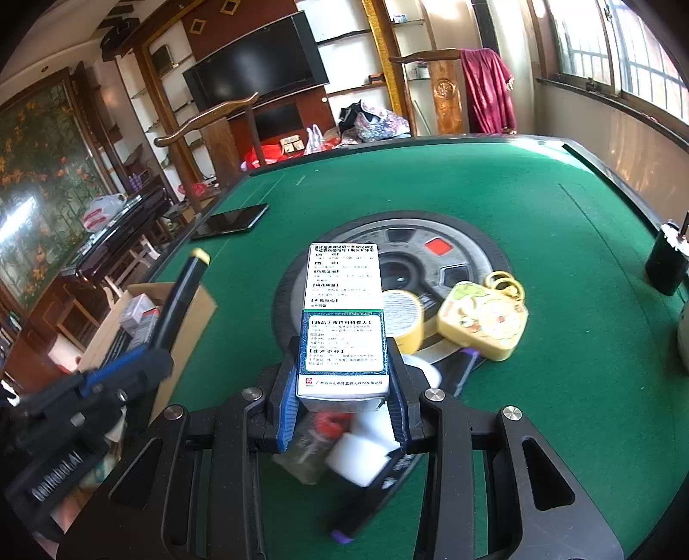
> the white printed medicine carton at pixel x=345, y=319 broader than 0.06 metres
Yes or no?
no
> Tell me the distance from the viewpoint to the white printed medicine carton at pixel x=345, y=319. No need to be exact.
10 centimetres
